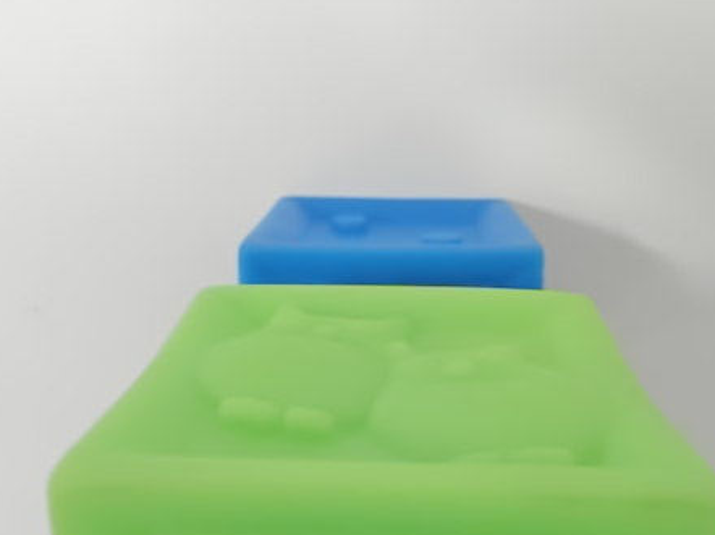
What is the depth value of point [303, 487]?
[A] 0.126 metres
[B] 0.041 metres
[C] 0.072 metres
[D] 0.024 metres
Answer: C
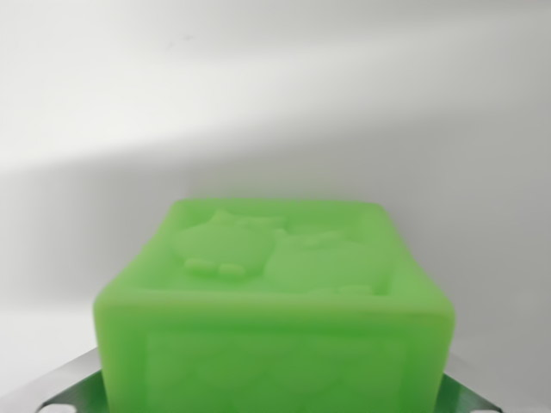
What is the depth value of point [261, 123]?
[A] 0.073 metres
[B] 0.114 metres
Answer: B
